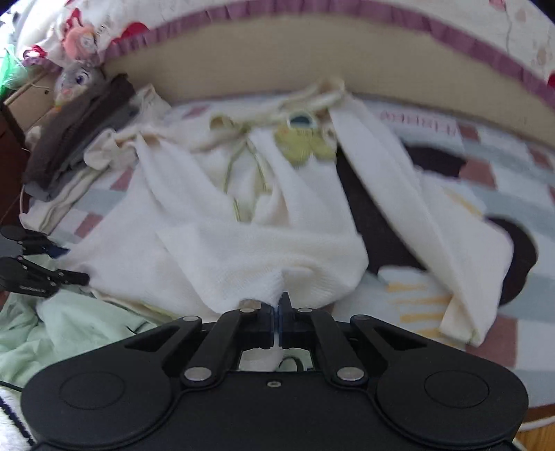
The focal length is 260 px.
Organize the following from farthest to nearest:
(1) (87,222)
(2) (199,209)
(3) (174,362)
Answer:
1. (1) (87,222)
2. (2) (199,209)
3. (3) (174,362)

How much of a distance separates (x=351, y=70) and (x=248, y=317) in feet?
1.82

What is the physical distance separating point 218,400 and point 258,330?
0.04 m

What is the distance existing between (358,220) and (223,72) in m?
0.55

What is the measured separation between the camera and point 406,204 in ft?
0.81

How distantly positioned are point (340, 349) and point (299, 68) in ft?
1.96

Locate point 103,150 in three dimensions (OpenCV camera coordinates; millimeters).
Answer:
(-393, -210, 473)

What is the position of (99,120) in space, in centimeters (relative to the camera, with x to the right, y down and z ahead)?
(-42.5, -29.6, 47.4)

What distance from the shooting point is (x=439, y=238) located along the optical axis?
0.21 metres

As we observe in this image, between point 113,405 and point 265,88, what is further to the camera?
point 265,88

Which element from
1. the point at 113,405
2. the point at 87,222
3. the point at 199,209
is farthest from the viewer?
the point at 87,222

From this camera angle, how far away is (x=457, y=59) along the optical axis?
314 mm

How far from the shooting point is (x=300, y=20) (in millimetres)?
389

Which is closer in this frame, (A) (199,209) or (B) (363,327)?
(B) (363,327)

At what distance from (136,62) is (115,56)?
0.09 metres

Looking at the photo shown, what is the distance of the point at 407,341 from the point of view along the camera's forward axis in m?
0.07

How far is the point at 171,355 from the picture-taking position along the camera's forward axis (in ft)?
0.21

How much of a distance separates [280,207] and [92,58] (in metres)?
0.94

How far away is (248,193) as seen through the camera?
313mm

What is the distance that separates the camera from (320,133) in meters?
0.35

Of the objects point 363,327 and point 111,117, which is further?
point 111,117

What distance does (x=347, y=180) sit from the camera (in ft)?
1.02

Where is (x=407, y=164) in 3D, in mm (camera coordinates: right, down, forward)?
(167, -95, 279)
